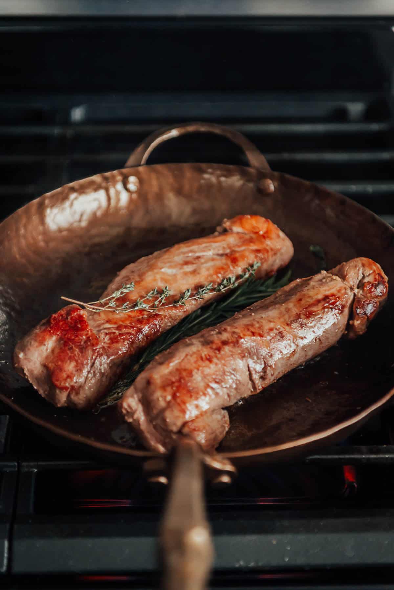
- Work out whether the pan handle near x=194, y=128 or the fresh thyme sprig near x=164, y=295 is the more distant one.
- the pan handle
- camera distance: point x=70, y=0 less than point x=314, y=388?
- no
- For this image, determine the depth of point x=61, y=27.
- 79.4 centimeters
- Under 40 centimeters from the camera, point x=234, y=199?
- no
